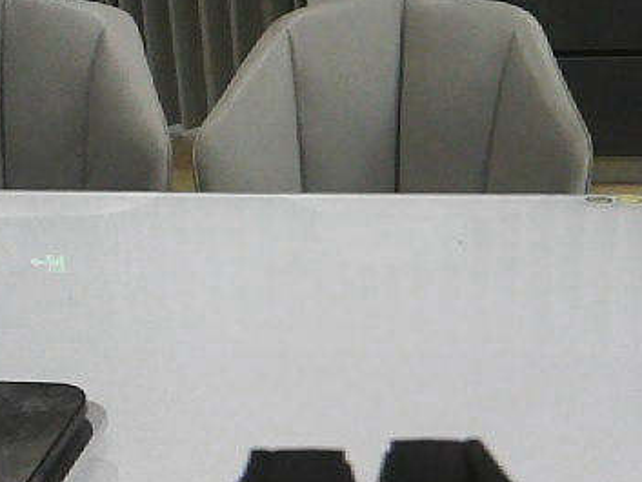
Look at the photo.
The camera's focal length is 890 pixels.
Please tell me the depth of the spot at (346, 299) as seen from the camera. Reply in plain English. Its depth is about 25.8 inches.
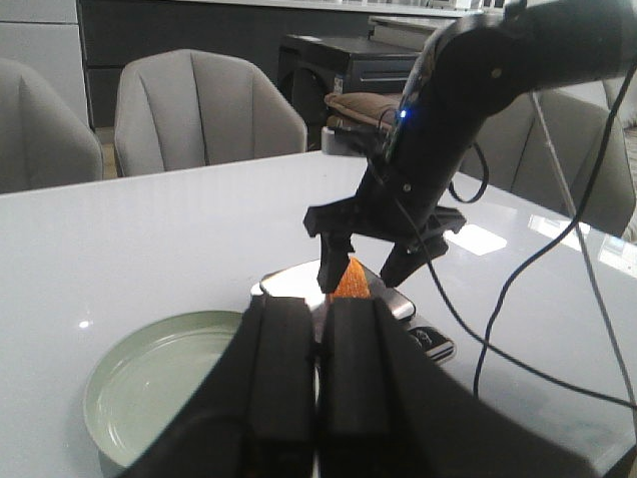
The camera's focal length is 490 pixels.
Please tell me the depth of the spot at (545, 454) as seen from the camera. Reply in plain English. Its depth is about 2.6 inches.
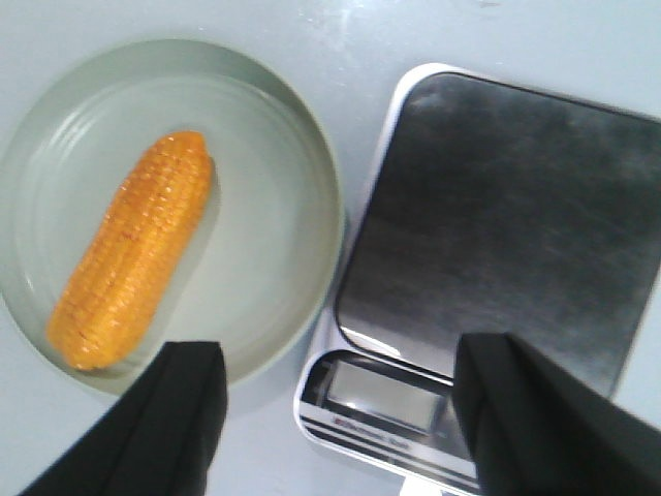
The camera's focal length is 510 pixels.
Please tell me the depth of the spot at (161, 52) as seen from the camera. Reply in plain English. Its depth is about 10.8 inches.
